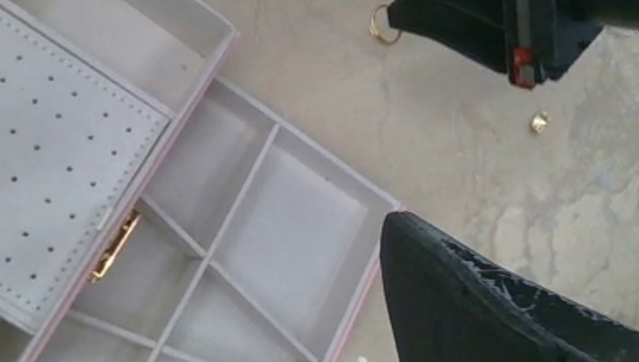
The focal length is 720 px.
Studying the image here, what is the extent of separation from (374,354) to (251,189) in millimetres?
117

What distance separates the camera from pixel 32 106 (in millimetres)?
291

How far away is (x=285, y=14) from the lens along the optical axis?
43.9 centimetres

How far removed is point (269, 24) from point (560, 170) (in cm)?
22.2

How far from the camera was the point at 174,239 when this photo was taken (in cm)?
36.5

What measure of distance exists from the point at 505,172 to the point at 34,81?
0.312 m

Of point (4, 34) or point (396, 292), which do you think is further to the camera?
point (4, 34)

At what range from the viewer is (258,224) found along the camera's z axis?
399mm

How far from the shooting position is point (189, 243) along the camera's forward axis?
1.171 ft

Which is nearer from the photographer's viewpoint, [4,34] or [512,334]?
[512,334]

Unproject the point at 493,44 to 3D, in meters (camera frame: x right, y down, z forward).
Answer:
(0.077, -0.062, 0.337)

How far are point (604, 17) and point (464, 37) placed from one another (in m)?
0.073

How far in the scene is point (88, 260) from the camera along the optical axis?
28.6 centimetres

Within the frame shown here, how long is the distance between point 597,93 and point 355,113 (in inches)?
7.75

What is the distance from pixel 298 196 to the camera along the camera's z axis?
41.3cm

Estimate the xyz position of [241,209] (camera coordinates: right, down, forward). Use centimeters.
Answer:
(-4.4, 1.5, 39.6)

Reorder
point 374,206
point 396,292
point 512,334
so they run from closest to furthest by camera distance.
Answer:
point 512,334
point 396,292
point 374,206

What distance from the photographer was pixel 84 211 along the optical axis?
0.294 meters

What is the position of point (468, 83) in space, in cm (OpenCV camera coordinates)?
(9.6, -6.5, 49.0)

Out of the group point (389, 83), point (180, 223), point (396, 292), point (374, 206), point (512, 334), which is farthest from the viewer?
point (389, 83)

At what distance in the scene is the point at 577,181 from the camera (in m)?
0.515
